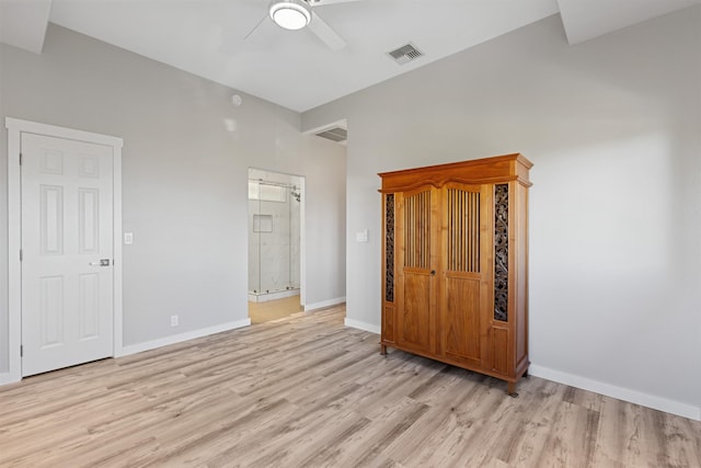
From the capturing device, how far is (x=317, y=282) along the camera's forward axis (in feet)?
17.5

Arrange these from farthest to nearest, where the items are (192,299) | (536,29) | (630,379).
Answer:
1. (192,299)
2. (536,29)
3. (630,379)

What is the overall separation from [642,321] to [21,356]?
507 cm

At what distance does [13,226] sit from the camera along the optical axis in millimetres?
2730

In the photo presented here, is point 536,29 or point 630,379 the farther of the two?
point 536,29

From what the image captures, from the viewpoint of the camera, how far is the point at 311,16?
2.31m

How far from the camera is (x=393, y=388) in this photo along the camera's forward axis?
2670 millimetres

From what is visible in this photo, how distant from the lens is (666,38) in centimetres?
235

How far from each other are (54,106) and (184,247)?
1743mm

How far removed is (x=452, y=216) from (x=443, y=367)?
4.75 ft

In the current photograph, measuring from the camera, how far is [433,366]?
10.2ft

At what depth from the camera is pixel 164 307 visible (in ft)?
12.0

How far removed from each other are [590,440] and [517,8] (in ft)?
10.7

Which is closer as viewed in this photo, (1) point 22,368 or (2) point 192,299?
(1) point 22,368

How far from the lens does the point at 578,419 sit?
87.5 inches

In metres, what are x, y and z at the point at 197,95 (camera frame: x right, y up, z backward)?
(-1.86, 1.68, -3.91)

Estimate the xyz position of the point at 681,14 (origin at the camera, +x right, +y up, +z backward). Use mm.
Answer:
(2362, 1562, -2293)

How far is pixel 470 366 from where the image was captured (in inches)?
108

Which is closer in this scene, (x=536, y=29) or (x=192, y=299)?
(x=536, y=29)

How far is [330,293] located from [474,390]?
10.7ft

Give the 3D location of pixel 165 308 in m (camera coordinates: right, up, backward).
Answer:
(-2.09, -0.85, -3.65)

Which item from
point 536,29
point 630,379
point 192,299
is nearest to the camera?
point 630,379

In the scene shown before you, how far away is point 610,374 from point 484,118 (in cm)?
246
